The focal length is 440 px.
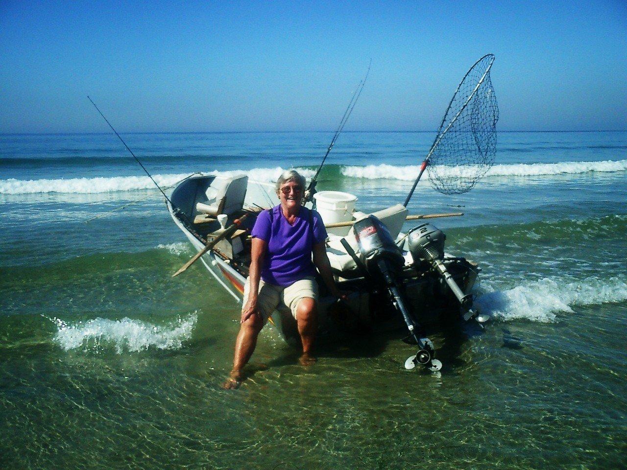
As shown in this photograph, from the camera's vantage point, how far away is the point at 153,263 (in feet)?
26.8

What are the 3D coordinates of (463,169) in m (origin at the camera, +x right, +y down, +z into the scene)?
(2.72, -1.18, 7.99)

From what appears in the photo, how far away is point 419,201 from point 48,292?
36.0 feet

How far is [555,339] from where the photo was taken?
4980 millimetres

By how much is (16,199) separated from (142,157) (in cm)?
1744

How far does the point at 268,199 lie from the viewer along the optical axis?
8.37m

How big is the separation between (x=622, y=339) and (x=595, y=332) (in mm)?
258

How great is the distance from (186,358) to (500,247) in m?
7.02

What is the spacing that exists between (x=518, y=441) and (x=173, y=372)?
316 centimetres

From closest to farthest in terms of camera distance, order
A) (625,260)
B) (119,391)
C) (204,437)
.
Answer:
1. (204,437)
2. (119,391)
3. (625,260)

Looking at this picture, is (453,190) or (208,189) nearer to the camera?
(453,190)

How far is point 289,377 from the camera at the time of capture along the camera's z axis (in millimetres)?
4270

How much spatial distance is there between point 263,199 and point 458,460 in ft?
20.2

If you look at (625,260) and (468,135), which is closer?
(468,135)

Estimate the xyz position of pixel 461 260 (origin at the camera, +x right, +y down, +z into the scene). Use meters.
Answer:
(1.76, 0.30, 5.23)

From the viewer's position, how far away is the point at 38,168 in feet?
84.1

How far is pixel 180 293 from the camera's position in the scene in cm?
687

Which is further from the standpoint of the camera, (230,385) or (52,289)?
(52,289)

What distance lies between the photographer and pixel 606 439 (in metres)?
3.31

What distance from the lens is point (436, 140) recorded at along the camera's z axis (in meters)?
6.45

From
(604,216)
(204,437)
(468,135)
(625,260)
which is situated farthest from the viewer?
(604,216)

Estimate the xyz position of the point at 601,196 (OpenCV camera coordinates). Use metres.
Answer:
(10.66, -1.42, 16.36)

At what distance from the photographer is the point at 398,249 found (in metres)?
4.71
